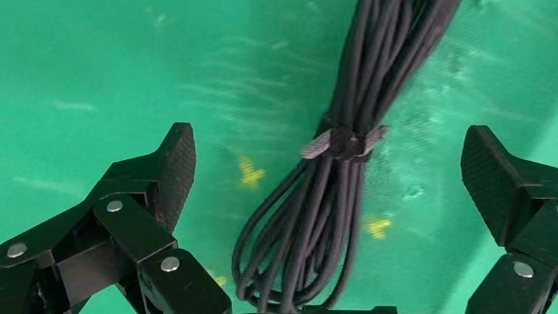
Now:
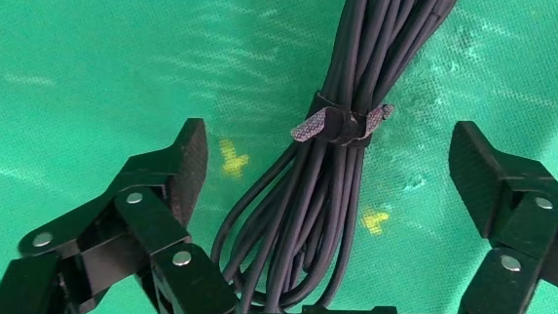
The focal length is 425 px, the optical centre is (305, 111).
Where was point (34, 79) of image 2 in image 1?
[77, 105]
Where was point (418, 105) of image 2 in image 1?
[414, 124]
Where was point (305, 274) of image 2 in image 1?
[315, 275]
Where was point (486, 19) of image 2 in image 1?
[473, 46]
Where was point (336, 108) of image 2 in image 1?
[339, 129]
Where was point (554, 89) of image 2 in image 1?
[537, 107]
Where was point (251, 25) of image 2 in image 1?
[265, 56]
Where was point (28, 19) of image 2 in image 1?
[73, 53]
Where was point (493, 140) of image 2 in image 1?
hidden
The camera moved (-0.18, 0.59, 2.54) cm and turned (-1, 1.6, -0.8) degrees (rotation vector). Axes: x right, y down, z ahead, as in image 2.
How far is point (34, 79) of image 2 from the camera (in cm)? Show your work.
In image 1: (77, 105)
Lens distortion: small
Corrected for the turn = (77, 105) rotated by (1, -1.6, 0.8) degrees = (62, 94)
Shift in x = 62 - 34 = 28 px
Pixels from centre = 62 - 305 = -243 px
Depth = (focal length * move right - pixels from centre * move ahead) / shift = (425 * (-0.18) - (-243) * 2.54) / 28 = (-76.5 - (-617.22)) / 28 = 540.72 / 28 = 19.3 cm
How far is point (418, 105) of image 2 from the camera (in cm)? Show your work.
In image 1: (414, 124)
Lens distortion: small
Corrected for the turn = (414, 124) rotated by (1, -1.6, 0.8) degrees = (401, 118)
Shift in x = 401 - 418 = -17 px
Pixels from centre = 401 - 305 = 96 px
Depth = (focal length * move right - pixels from centre * move ahead) / shift = (425 * (-0.18) - 96 * 2.54) / (-17) = (-76.5 - 243.84) / (-17) = -320.34 / (-17) = 18.8 cm
